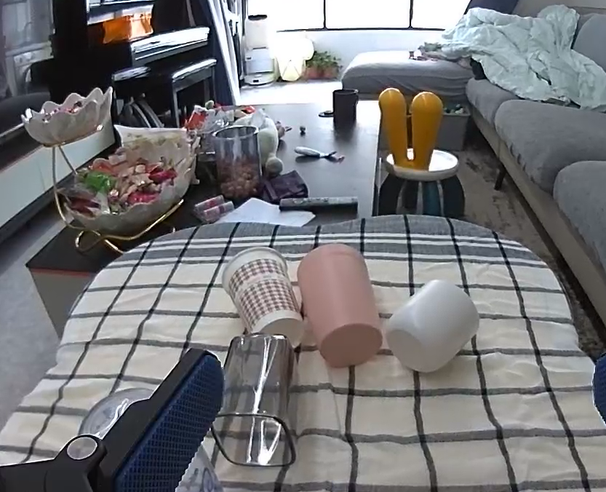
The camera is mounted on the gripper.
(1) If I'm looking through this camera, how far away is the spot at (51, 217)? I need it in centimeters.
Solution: 200.4 cm.
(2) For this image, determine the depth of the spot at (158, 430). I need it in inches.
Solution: 3.3 in.
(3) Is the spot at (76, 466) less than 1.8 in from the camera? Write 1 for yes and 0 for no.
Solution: 0
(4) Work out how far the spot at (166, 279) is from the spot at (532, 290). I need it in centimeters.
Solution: 44.4 cm.
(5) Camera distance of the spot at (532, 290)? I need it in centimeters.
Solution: 46.0 cm.
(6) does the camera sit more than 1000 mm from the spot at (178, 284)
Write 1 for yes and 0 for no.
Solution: 0
